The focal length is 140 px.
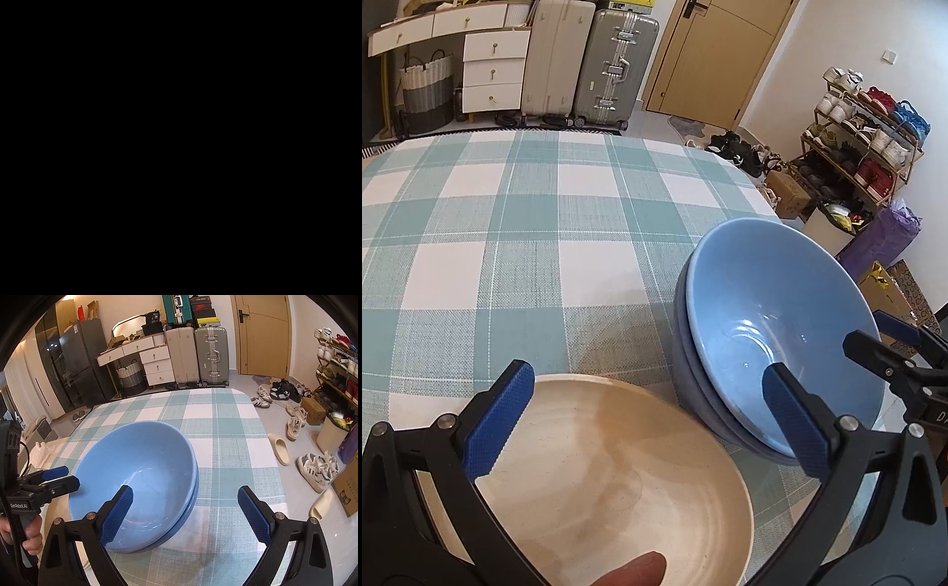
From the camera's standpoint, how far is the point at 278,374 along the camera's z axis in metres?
1.756

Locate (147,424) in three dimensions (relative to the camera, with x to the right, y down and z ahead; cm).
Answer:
(-6.2, -4.2, 21.7)

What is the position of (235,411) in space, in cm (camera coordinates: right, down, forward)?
(14.7, -11.6, 38.2)

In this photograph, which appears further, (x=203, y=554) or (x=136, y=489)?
(x=136, y=489)

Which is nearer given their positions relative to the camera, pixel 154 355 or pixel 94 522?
pixel 94 522

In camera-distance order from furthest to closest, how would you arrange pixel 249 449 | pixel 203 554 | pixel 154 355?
pixel 154 355, pixel 249 449, pixel 203 554

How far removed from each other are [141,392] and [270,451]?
201.8cm

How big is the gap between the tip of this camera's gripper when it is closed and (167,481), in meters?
0.089

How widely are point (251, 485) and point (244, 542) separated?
10.4 centimetres

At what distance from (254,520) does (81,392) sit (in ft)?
8.902

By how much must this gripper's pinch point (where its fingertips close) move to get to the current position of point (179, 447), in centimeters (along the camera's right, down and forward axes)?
(-0.9, -4.1, 6.2)

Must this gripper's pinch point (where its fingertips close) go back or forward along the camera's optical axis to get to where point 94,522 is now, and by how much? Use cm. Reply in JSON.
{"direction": "back", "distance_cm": 6.6}

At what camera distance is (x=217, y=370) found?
4.837 ft

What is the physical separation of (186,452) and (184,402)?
327mm

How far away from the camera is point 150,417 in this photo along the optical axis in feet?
1.411

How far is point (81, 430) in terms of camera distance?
48.7 centimetres

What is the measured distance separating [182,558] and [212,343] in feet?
5.817

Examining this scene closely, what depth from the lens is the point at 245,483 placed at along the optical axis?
0.231 meters

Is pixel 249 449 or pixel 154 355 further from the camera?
pixel 154 355

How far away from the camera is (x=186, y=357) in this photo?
4.580 feet

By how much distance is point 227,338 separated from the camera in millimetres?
1132

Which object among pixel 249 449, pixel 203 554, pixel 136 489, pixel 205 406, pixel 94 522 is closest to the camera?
pixel 94 522

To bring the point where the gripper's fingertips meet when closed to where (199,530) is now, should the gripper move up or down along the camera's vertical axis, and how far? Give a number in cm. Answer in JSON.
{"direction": "down", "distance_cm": 9.0}

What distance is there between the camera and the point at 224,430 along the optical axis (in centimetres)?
33.4

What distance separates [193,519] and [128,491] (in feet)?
0.461

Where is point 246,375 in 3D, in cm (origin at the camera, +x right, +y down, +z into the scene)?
(102.3, -124.9, 188.0)

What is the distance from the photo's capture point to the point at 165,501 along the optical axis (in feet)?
0.647
